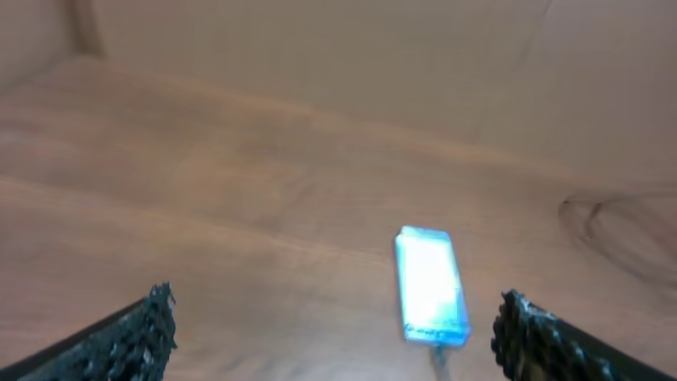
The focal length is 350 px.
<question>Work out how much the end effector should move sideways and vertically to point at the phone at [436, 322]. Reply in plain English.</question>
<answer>Roughly 113 mm right and 240 mm down.</answer>
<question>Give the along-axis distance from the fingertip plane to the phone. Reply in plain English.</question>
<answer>I'd say 221 mm.</answer>
